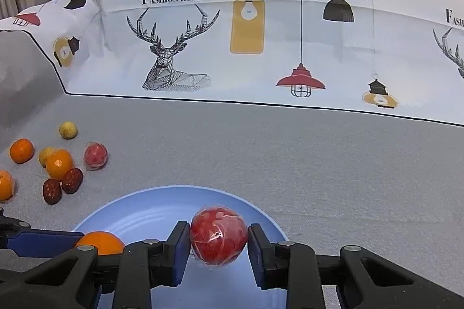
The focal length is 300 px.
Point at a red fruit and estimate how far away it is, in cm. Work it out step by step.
Pixel: (218, 233)
Edge pixels: (219, 206), (219, 265)
Size in pixels = 265 − 206 = 59 px
Actual size ≈ 2.9 cm
Depth = focal length × actual size / size in pixels = 300 × 2.9 / 59 = 14.7 cm
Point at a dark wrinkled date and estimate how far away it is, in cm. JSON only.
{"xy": [72, 181], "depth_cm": 31.5}
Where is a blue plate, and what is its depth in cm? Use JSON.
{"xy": [149, 213], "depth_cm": 27.7}
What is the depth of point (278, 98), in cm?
45.6
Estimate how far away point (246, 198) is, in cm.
30.2
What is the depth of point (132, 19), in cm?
55.5
